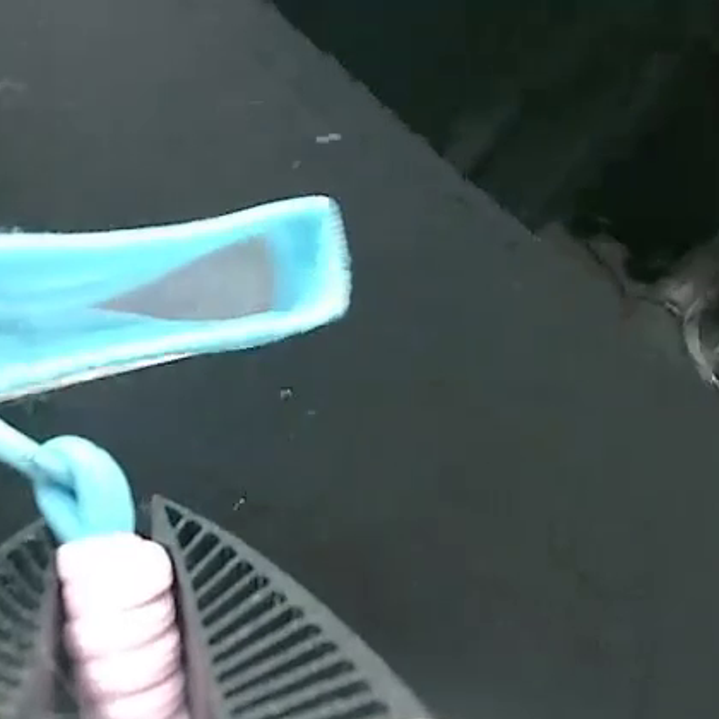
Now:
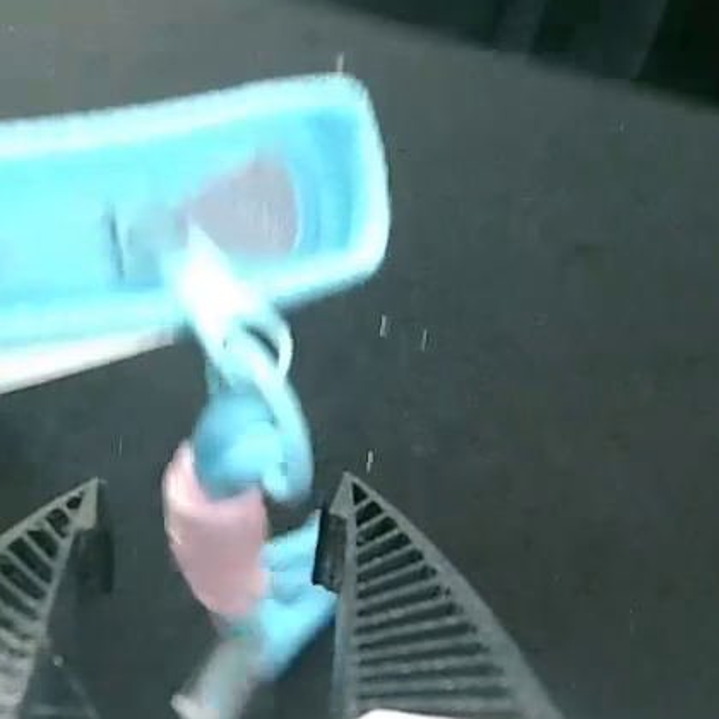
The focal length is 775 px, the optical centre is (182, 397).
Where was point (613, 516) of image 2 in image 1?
[374, 555]
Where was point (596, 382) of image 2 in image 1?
[398, 452]
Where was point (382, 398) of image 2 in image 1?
[245, 422]
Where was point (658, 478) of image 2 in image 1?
[412, 535]
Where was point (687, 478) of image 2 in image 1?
[431, 540]
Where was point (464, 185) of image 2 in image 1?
[361, 253]
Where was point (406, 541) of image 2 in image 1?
on the gripper
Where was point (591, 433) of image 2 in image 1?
[380, 490]
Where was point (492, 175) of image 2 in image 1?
[384, 251]
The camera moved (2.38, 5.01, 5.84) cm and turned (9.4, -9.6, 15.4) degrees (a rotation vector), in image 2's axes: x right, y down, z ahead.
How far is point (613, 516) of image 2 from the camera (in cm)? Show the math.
In image 1: (374, 555)
Lens distortion: small
Corrected for the turn = (374, 555) rotated by (-9.4, 9.6, -15.4) degrees = (588, 624)
Disparity in y = 624 - 516 = 108 px
Pixels from centre = 624 - 397 = 227 px
Depth = (focal length * move down - pixels from centre * move ahead) / disparity = (775 * 5.01 - 227 * 5.84) / 108 = (3882.75 - 1325.68) / 108 = 2557.07 / 108 = 23.7 cm
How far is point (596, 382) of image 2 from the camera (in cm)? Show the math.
In image 1: (398, 452)
Lens distortion: small
Corrected for the turn = (398, 452) rotated by (-9.4, 9.6, -15.4) degrees = (577, 505)
Disparity in y = 505 - 382 = 123 px
Pixels from centre = 505 - 397 = 108 px
Depth = (focal length * move down - pixels from centre * move ahead) / disparity = (775 * 5.01 - 108 * 5.84) / 123 = (3882.75 - 630.72) / 123 = 3252.03 / 123 = 26.4 cm
